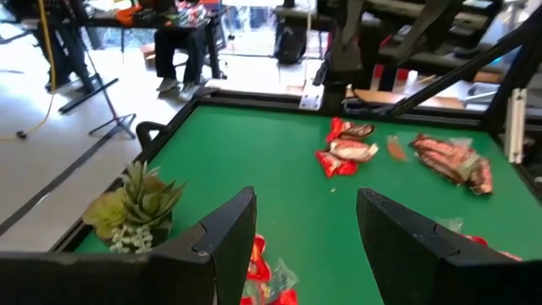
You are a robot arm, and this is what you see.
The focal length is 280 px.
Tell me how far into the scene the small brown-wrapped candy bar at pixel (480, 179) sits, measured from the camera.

0.479 m

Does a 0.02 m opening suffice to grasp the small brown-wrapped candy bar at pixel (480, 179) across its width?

Nope

